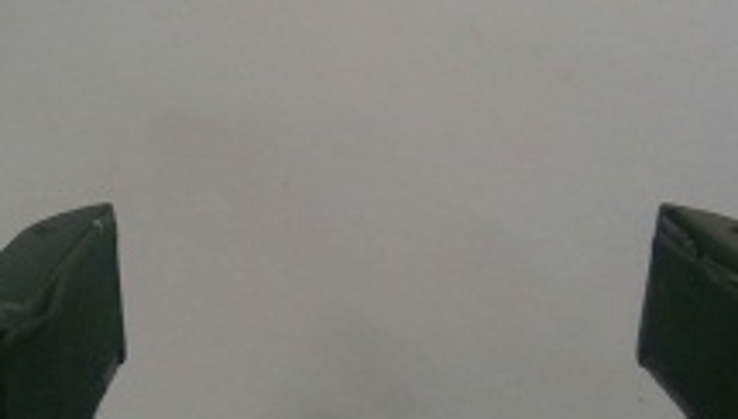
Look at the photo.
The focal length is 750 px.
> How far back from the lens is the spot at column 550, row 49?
It's 0.219 meters away.
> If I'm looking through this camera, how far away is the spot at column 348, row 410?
Roughly 0.146 meters.
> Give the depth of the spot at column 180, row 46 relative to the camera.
I'd estimate 0.199 meters.
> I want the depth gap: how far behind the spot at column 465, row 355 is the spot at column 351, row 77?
Around 0.044 meters deeper.
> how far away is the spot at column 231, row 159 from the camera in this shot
Estimated at 0.178 meters.
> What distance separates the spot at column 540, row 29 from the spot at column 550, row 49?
About 0.009 meters apart.
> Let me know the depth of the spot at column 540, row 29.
Maybe 0.224 meters.
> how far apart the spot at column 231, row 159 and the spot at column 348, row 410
About 0.067 meters.
